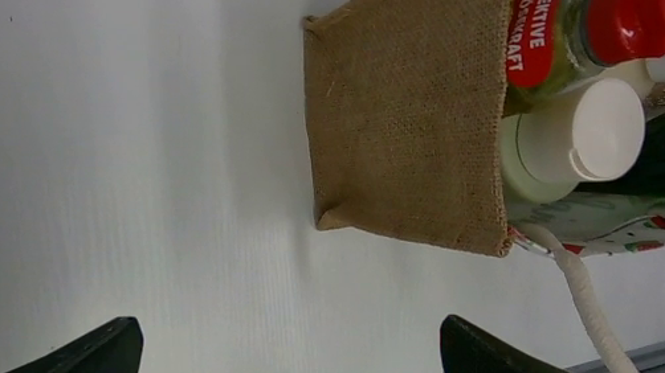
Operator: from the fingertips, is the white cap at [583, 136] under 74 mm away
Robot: no
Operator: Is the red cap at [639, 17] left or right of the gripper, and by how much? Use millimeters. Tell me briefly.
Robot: Should be 120 mm right.
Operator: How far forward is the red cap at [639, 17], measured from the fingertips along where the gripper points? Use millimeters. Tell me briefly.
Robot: Estimated 97 mm.
